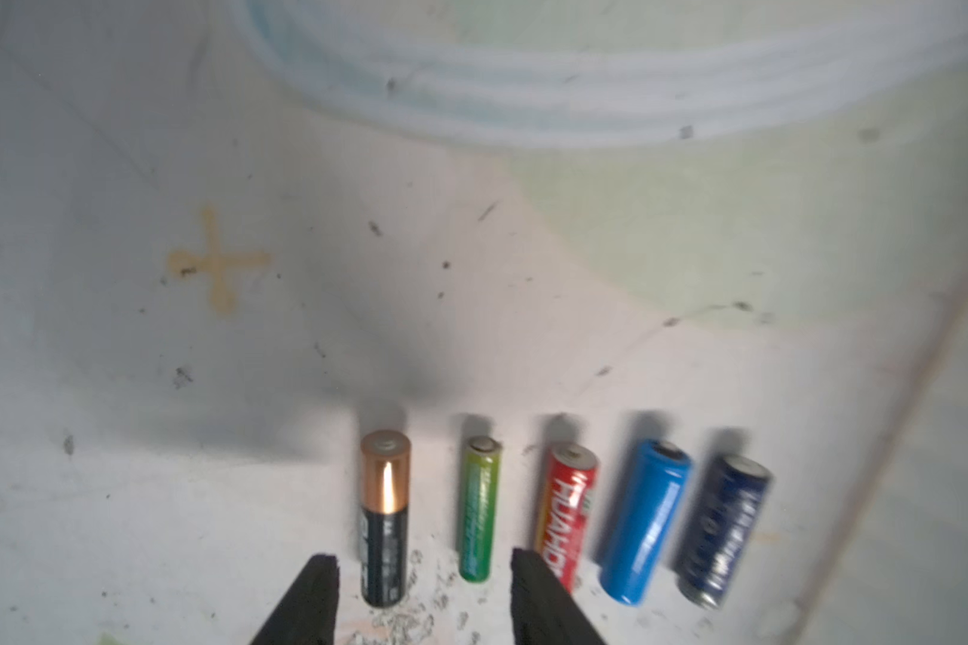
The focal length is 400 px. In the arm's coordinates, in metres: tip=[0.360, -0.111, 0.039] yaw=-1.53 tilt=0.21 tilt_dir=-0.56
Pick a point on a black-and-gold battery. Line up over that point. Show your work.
Black-and-gold battery: at (384, 519)
Where the gripper would land: (414, 479)
Error right in the picture ≈ -0.009 m
Error up in the picture ≈ -0.002 m
Picture right, in the arm's axes = (cos(yaw), sin(yaw)) = (cos(-1.53), sin(-1.53)) = (0.041, -0.999)
Picture up, in the arm's axes = (-sin(yaw), cos(yaw)) = (0.999, 0.041)
Move = error right × picture right + error up × picture up = -0.009 × (0.041, -0.999) + (-0.002) × (0.999, 0.041) = (-0.002, 0.009) m
Target = tip + move = (0.360, -0.111) + (-0.002, 0.009) = (0.358, -0.102) m
Distance to move = √((-0.002)² + 0.009²) = 0.009 m
Lined up to begin with (within 0.02 m)? 0.009 < 0.02, so yes
